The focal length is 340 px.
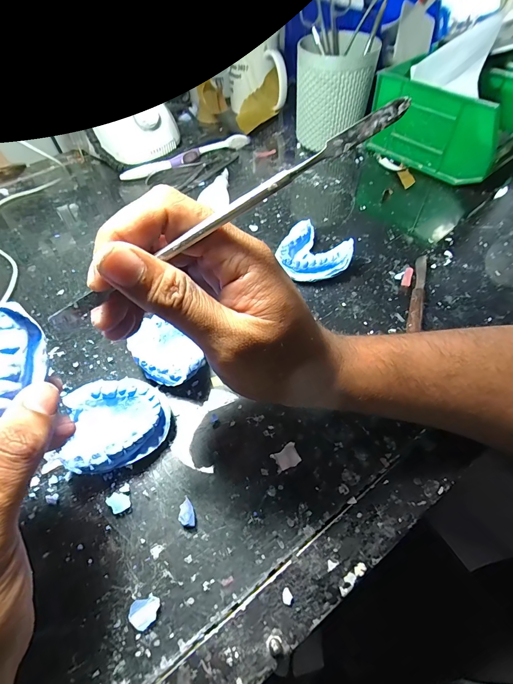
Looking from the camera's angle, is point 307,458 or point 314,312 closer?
point 307,458

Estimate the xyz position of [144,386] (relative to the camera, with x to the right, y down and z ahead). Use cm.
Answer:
(-8.3, 3.3, 24.9)

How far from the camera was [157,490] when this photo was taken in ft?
0.750

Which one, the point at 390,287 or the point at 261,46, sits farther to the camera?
the point at 261,46

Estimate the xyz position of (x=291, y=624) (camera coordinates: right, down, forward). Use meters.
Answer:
(0.019, 0.158, 0.188)

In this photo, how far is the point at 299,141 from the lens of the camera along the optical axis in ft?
1.554

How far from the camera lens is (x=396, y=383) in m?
0.187

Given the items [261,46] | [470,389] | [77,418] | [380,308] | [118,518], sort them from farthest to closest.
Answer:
1. [261,46]
2. [380,308]
3. [77,418]
4. [118,518]
5. [470,389]

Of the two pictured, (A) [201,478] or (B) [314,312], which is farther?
(B) [314,312]

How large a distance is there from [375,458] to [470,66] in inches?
16.65

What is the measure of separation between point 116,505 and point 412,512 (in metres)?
0.193

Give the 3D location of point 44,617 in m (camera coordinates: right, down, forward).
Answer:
(-0.121, 0.157, 0.192)

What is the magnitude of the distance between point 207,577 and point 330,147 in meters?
0.235

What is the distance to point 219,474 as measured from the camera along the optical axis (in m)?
0.233

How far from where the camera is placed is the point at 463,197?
407mm

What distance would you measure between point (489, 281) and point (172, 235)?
31.5 centimetres

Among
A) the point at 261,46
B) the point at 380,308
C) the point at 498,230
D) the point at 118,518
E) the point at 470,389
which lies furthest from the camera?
the point at 261,46

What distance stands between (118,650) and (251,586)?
0.253 feet

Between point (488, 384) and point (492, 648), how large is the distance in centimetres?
34.0

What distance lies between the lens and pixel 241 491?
227mm

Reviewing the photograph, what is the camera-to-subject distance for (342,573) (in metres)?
0.200

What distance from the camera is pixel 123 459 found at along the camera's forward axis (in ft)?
0.740

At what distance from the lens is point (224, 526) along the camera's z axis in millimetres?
215
